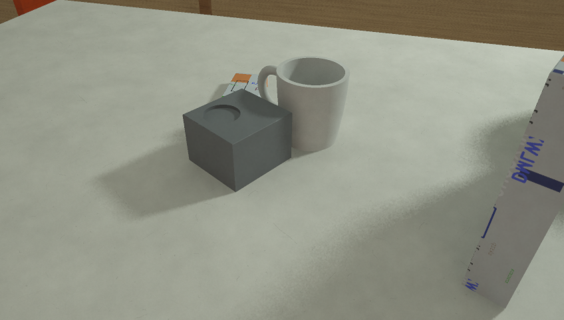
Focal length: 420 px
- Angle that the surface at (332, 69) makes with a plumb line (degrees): 1°
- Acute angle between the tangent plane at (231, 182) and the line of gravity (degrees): 0°
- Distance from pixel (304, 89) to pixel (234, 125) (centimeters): 7 centimeters
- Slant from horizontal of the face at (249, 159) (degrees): 90°
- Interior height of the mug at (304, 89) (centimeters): 7 centimeters
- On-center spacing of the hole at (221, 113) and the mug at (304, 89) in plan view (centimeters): 10 centimeters
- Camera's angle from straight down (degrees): 53°
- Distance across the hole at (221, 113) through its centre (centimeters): 4 centimeters
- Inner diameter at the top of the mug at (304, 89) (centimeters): 6 centimeters
